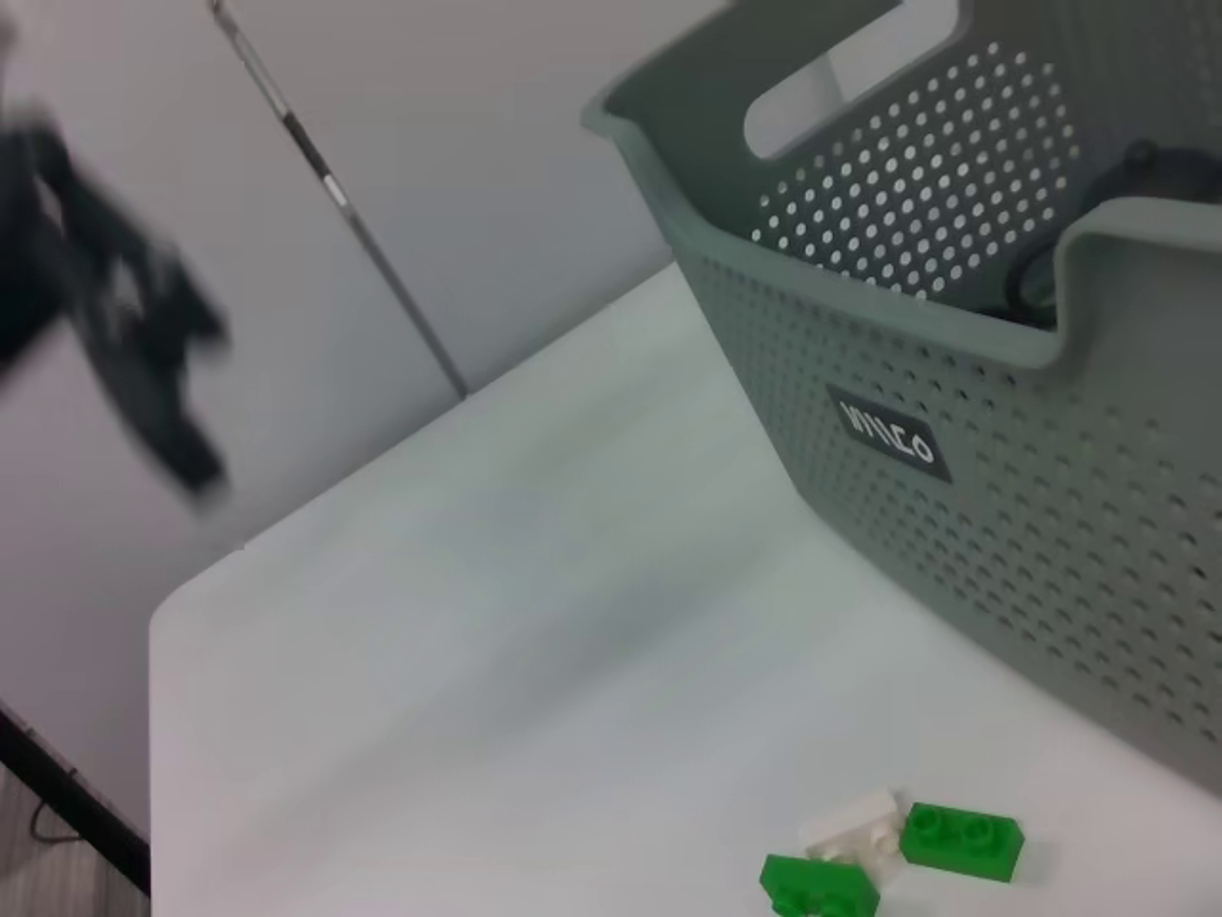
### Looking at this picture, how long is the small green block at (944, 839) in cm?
3.2 centimeters.

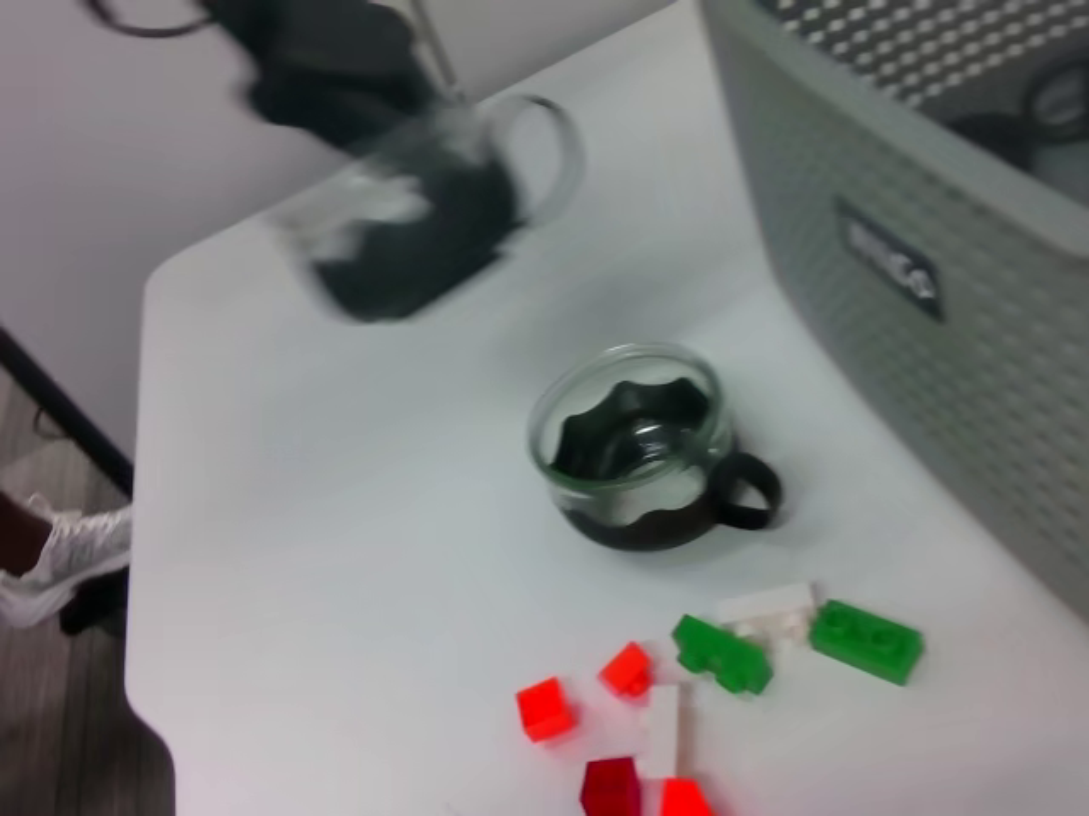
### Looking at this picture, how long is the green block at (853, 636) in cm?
3.3 centimeters.

